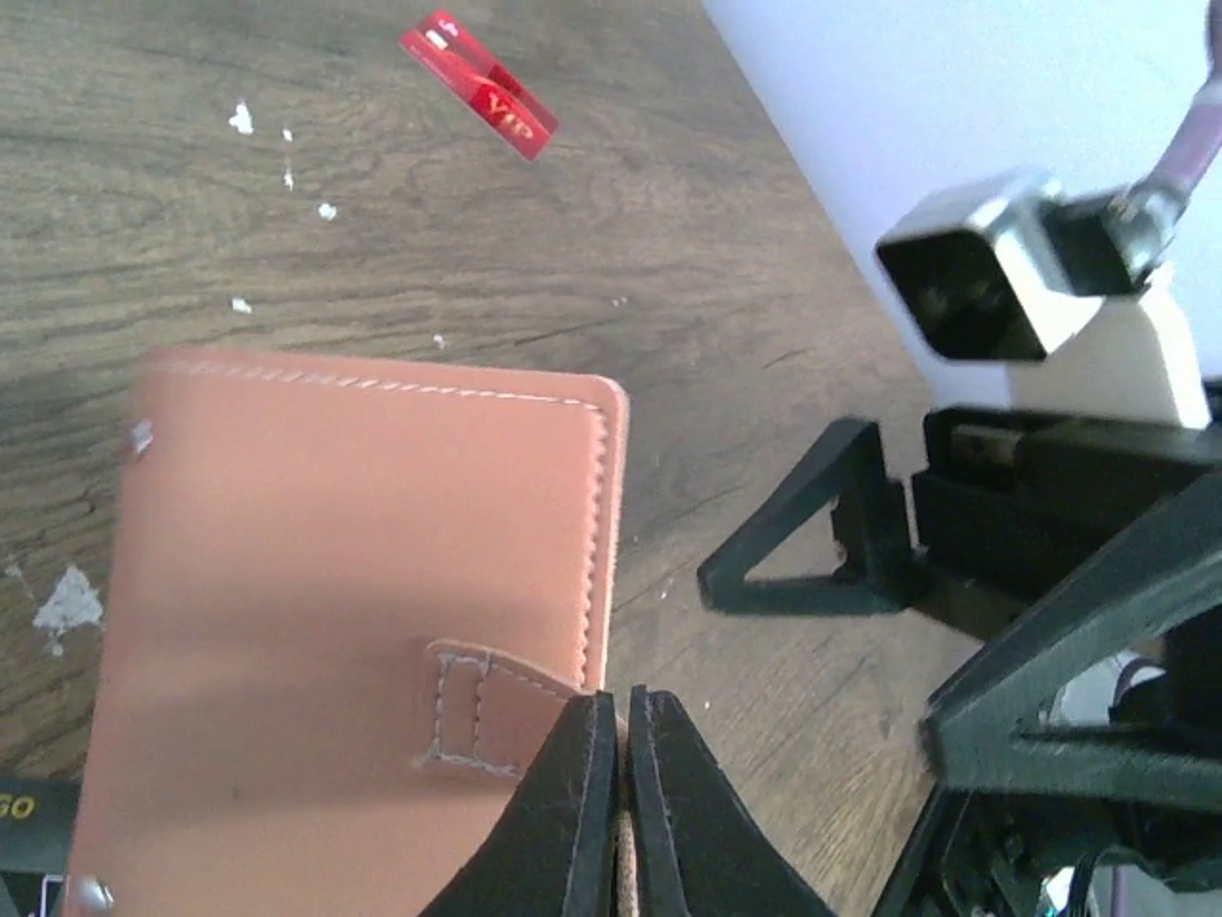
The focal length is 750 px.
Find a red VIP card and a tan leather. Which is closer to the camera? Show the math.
Red VIP card: pixel (440, 42), depth ≈ 38.9 cm
Tan leather: pixel (367, 549), depth ≈ 12.0 cm
Compare the depths: 12.0 < 38.9
Answer: tan leather
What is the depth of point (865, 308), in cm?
62.0
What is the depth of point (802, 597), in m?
0.234
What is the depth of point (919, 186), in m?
0.650
